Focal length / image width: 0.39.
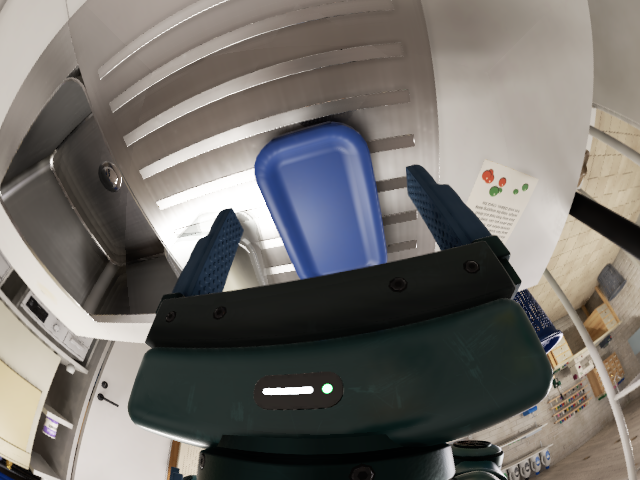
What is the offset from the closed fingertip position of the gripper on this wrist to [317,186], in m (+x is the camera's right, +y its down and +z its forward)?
(-0.001, -0.020, 0.057)

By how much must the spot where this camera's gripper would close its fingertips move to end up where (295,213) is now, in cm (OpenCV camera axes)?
(-2.2, 0.1, 7.2)

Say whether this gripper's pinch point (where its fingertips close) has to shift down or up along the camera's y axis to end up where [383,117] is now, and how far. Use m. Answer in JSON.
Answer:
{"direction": "up", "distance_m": 0.076}

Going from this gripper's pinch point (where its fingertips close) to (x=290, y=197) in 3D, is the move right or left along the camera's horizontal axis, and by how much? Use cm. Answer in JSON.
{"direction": "left", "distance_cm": 2.5}

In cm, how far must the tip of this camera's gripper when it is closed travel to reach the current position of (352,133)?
6.7

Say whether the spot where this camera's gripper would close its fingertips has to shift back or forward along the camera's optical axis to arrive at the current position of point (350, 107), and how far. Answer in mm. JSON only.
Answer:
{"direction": "forward", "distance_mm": 26}

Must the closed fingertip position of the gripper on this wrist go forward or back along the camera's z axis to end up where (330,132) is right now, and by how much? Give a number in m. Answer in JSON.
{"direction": "forward", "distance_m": 0.026}

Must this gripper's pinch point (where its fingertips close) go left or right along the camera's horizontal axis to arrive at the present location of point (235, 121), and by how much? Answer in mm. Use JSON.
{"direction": "left", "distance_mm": 70}

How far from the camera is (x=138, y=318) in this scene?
0.378 metres

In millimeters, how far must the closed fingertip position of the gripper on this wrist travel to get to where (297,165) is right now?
61

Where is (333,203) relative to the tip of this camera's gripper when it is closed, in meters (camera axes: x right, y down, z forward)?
(0.013, -0.007, 0.066)

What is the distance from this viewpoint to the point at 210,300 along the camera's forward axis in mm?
71

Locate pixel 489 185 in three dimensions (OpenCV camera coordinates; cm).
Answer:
(18.3, -5.9, 22.0)

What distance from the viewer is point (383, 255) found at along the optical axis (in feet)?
0.807

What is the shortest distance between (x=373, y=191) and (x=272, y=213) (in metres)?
0.091

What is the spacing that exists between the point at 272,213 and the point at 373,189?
9.1cm

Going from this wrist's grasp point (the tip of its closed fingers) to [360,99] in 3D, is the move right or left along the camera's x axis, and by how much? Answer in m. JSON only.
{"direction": "right", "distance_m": 0.033}

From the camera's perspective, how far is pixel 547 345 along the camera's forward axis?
101.5 cm

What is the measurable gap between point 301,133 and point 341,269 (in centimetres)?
14.6

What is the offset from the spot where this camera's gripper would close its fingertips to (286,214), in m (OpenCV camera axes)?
(-0.030, 0.002, 0.071)
